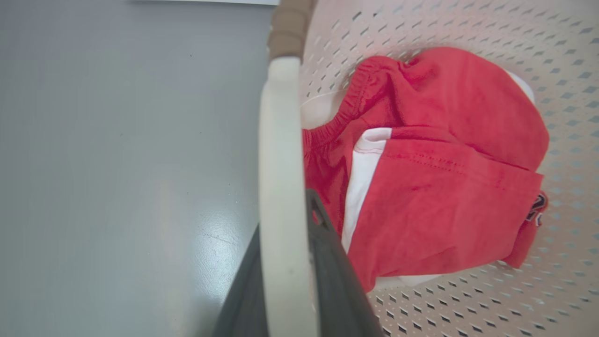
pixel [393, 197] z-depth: 5.2in
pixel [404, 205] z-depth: 5.2in
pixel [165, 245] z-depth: 9.1in
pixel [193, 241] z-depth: 9.2in
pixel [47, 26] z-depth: 9.2in
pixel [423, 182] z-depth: 5.2in
